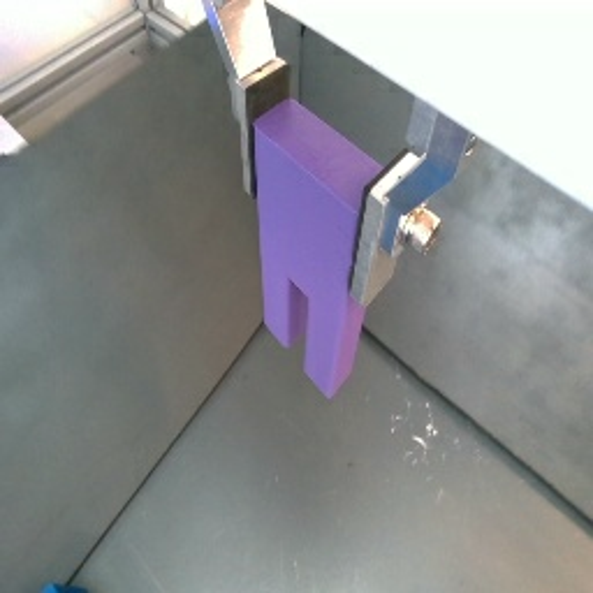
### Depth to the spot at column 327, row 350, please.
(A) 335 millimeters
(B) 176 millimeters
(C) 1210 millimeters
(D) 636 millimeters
B

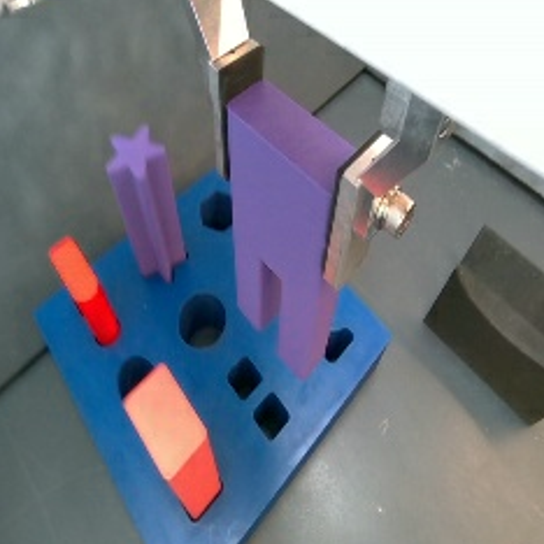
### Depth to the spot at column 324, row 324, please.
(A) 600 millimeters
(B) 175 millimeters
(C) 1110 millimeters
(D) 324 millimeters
B

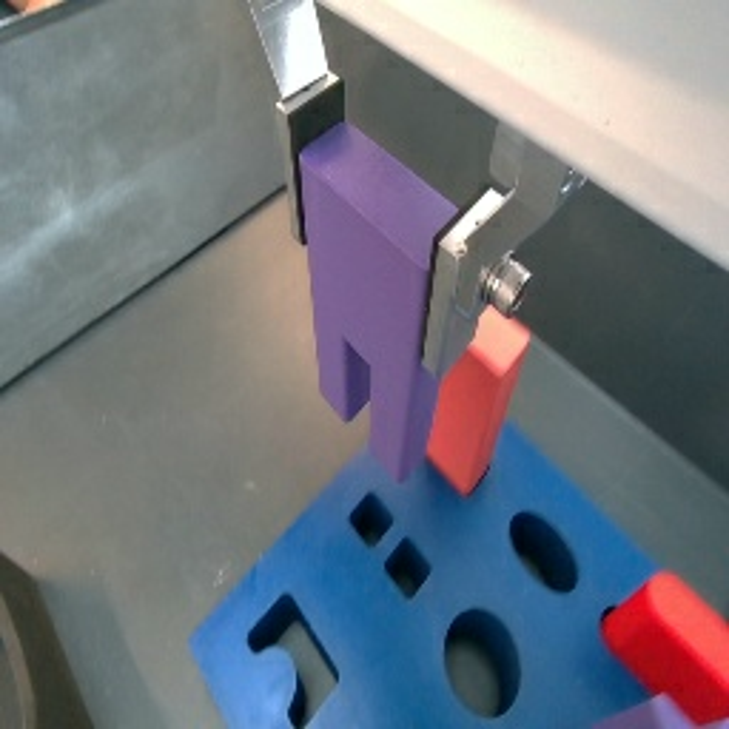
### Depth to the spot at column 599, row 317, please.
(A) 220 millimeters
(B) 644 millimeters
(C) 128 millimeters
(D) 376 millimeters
D

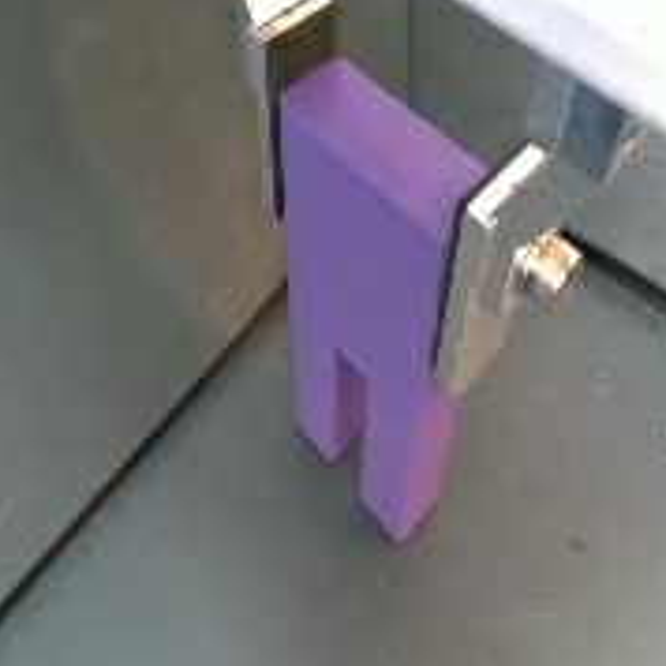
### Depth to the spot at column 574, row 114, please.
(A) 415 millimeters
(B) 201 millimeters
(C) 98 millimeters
C

